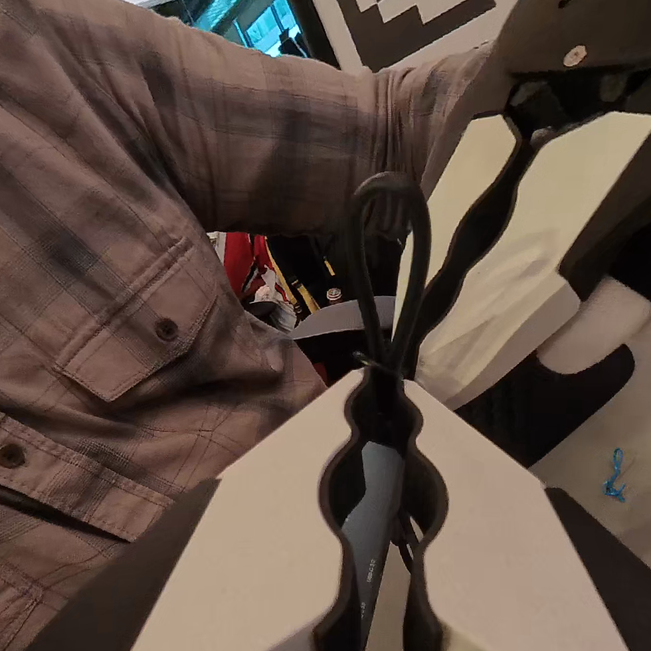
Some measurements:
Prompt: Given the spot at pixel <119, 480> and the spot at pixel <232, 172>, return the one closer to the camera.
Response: Should be the spot at pixel <119, 480>.

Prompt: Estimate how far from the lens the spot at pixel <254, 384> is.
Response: Its depth is about 40.4 centimetres.

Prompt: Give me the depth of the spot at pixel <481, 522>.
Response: 7.9 centimetres from the camera.

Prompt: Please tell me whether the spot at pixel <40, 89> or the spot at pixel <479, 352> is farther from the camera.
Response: the spot at pixel <40, 89>

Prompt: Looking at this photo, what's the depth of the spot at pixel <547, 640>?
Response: The camera is 5.9 centimetres from the spot at pixel <547, 640>.

